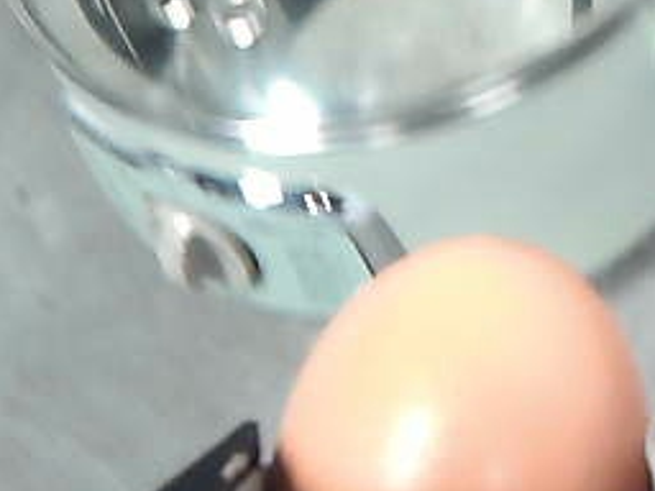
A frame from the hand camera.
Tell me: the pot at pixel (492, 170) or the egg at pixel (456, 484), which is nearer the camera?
The egg
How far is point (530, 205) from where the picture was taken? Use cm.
34.3 cm
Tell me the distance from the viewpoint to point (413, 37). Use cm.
47.7 cm
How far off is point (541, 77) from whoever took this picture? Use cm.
30.5 cm
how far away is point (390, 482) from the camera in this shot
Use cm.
11.0 cm
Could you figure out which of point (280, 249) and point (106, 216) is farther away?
Point (106, 216)
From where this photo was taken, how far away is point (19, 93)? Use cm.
54.0 cm
